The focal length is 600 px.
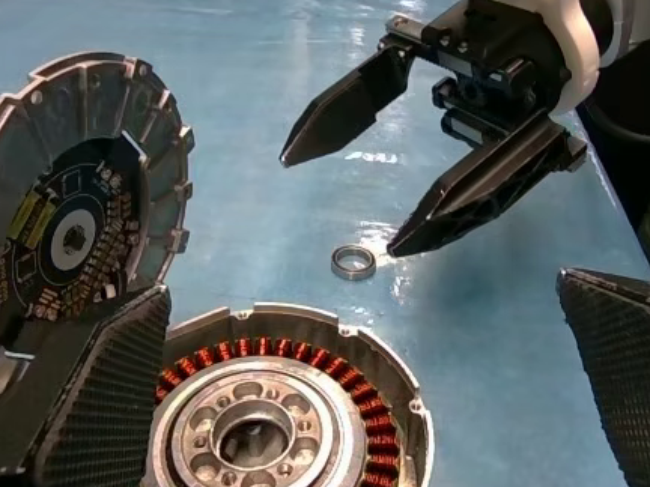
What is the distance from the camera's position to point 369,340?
17.7 cm

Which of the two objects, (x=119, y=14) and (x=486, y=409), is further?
(x=119, y=14)

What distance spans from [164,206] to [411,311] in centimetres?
11.1

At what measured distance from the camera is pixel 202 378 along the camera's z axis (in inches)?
6.78

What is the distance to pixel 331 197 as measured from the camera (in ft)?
0.992

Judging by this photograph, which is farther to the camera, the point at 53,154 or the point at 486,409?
the point at 486,409

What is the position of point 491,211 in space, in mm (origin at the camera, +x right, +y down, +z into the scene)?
(59, -12, 215)

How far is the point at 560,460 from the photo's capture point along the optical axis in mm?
182

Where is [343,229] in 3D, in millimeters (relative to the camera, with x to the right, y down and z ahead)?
(9, -7, 281)

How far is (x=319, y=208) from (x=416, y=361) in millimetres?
105

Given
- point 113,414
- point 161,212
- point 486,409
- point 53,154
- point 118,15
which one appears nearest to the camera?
point 113,414

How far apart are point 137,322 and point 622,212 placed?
0.895ft

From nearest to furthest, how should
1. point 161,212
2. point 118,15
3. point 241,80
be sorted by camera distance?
point 161,212, point 241,80, point 118,15

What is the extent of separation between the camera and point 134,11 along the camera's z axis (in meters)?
0.557

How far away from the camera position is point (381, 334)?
0.744ft

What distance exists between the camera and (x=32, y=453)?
61 millimetres

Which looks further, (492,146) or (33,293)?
(492,146)

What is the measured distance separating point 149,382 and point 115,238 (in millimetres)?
70

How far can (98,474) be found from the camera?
74mm

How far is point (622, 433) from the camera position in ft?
0.289

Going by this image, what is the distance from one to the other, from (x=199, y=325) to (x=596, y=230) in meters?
0.197

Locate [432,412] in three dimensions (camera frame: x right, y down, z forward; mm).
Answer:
(35, 55, 197)

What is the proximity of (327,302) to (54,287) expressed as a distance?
121 millimetres
